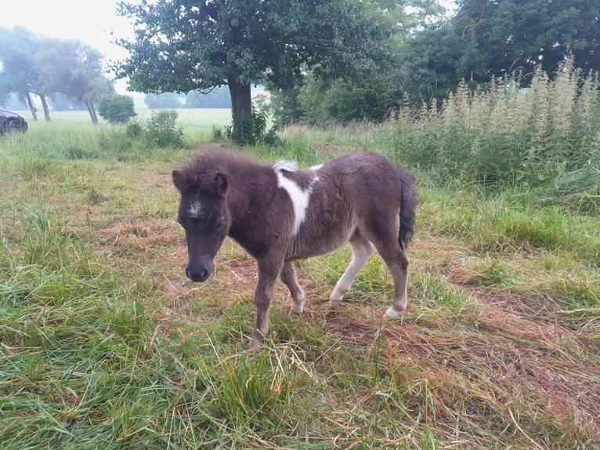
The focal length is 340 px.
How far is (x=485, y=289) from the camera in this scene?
3.46 metres

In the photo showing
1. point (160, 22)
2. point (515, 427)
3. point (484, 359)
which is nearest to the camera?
point (515, 427)

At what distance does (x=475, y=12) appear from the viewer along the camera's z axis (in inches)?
870

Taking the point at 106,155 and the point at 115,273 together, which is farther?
the point at 106,155

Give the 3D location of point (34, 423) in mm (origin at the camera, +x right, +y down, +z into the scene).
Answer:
(-1354, 1014, 1734)

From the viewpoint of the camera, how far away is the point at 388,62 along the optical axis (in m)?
14.4

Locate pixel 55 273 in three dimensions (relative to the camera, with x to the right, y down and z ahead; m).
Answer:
(-2.14, 0.42, 2.97)

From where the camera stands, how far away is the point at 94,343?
229 cm

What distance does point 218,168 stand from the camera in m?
2.45

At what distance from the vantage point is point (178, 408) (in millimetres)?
1878

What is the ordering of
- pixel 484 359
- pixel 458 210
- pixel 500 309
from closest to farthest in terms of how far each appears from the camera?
pixel 484 359, pixel 500 309, pixel 458 210

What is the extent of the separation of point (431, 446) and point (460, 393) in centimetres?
55

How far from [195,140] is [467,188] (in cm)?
1044

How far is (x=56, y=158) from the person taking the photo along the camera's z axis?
8602 millimetres

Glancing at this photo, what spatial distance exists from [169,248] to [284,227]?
220 centimetres

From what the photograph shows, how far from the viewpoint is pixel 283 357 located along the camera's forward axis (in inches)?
87.3

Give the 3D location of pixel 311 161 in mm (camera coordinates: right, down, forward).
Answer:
(279, -1551, 8352)

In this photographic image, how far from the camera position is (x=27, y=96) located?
114 ft

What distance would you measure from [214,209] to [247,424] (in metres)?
1.27

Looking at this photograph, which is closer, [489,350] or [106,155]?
[489,350]

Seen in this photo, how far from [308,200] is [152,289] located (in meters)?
1.77

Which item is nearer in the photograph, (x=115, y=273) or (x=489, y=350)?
(x=489, y=350)

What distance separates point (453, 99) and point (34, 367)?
8.43m
